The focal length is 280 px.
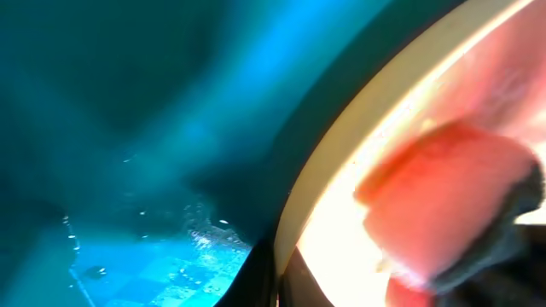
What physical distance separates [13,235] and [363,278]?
4.76 inches

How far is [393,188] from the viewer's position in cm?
9.3

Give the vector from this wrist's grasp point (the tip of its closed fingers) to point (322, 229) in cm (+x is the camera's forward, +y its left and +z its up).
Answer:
(0.5, -1.8, 0.6)

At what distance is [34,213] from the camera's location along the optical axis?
0.205 feet

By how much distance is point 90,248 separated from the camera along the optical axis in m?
0.073

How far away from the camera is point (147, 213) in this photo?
73 mm

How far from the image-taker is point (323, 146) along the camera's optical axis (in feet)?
0.263

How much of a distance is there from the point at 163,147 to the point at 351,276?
0.319ft

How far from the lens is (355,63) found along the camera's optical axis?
7.0 cm

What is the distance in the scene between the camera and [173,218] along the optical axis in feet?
0.254

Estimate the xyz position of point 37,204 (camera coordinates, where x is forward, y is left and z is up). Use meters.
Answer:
(0.062, 0.053, -0.011)

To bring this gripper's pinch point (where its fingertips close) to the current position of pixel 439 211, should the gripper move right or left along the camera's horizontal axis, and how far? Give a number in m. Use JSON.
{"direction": "right", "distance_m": 0.051}

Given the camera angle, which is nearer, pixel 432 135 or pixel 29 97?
pixel 29 97

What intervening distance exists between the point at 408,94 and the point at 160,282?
95 millimetres

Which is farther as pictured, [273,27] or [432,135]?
[432,135]

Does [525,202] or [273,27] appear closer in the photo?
[273,27]

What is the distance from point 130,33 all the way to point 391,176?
85mm

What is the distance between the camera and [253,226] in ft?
0.294

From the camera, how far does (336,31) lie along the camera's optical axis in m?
0.063

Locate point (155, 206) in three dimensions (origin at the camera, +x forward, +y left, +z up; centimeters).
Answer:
(7.3, 3.2, -1.4)

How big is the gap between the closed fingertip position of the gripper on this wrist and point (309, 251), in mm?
16

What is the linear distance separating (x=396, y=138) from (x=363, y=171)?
0.048 ft

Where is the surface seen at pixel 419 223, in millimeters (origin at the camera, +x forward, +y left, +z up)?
(85, -45, -21)
